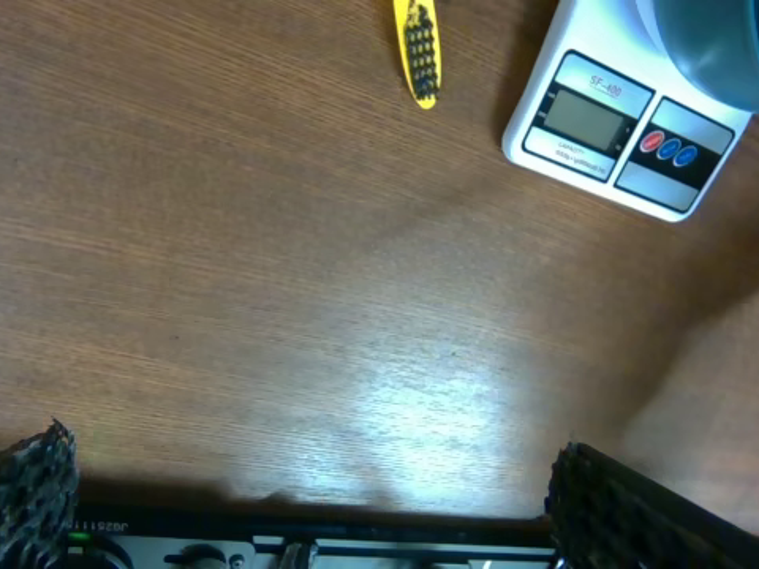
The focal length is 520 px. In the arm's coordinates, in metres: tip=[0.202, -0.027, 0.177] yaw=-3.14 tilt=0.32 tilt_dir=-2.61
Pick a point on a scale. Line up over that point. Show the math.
Scale: pixel (617, 128)
Where the gripper would land: (219, 247)
Offset right in the image ≈ 0.226 m
Offset up in the image ≈ 0.063 m
Image right, in the arm's axes = (cos(yaw), sin(yaw)) = (cos(-3.14), sin(-3.14)) = (-1.000, -0.002)
Image up, in the arm's axes = (-sin(yaw), cos(yaw)) = (0.002, -1.000)
Move = offset right × image right + offset up × image up = 0.226 × (-1.000, -0.002) + 0.063 × (0.002, -1.000) = (-0.226, -0.063) m
Goal = tip + move = (0.202, -0.027) + (-0.226, -0.063) = (-0.024, -0.090) m
Length of the move = √((-0.226)² + (-0.063)²) = 0.235 m
Lined up before moving (within 0.02 m)? 0.235 ≥ 0.02, so no
